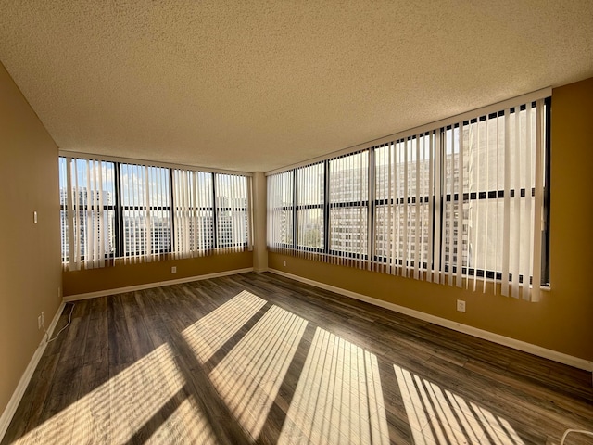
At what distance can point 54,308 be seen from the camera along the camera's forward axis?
3451mm

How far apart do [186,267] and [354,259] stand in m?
3.59

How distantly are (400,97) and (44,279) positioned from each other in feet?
14.5

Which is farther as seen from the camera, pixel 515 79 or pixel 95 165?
pixel 95 165

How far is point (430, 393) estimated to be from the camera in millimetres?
1987

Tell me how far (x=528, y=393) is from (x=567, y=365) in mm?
740

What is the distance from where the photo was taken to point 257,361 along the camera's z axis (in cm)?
247

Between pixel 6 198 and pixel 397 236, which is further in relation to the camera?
pixel 397 236

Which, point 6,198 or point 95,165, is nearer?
point 6,198

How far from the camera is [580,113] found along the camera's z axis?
2273 millimetres

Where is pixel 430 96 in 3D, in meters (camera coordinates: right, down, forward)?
(1.31, -1.23, 2.51)

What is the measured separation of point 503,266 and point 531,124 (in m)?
1.42

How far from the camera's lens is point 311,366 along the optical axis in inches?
93.3

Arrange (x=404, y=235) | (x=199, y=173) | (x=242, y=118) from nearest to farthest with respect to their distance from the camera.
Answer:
(x=242, y=118), (x=404, y=235), (x=199, y=173)

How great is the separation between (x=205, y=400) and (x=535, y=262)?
3.16 meters

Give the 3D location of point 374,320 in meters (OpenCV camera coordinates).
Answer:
(1.04, 1.29, 3.39)

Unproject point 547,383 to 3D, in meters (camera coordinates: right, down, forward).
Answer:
(2.05, 1.32, 2.10)

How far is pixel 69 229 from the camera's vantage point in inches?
166

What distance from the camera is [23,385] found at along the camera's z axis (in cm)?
207

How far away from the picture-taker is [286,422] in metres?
1.71

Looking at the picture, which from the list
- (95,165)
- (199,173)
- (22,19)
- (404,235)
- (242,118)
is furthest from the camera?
(199,173)

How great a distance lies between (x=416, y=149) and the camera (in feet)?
11.1

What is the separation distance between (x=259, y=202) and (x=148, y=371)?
4580 mm
